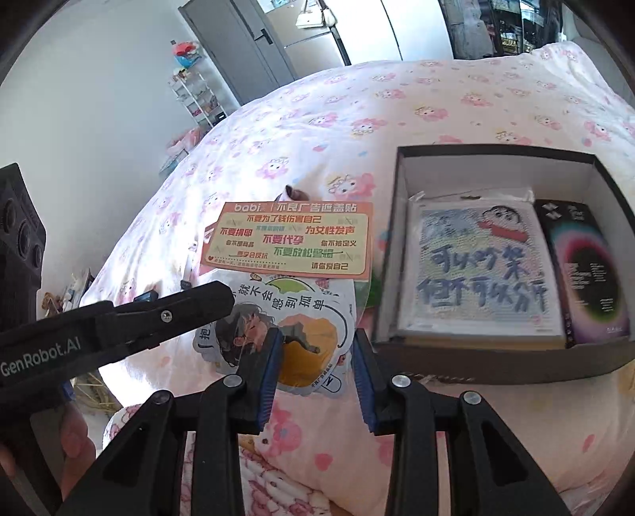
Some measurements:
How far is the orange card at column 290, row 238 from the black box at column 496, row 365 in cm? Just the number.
16.6
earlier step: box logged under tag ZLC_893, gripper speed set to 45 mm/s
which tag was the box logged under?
ZLC_893
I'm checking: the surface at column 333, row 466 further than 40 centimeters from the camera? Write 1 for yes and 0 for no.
0
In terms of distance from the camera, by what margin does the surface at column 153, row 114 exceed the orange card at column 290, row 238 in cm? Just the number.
143.4
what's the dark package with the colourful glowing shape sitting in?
It's in the open grey box, next to the white package with blue writing.
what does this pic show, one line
A black gripper over a patterned bed with a carded plastic packet and an open box of packaged items.
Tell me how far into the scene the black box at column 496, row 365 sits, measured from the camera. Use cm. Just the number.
12.5
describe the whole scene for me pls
A black gripper marked GenRobot.AI reaches over a bed with pink-and-white cartoon bedding. A plastic packet with an orange printed card on top lies between its fingers, and an open grey box holding two packaged items is on the right. A white wall, a grey door and a small rack are in the background.
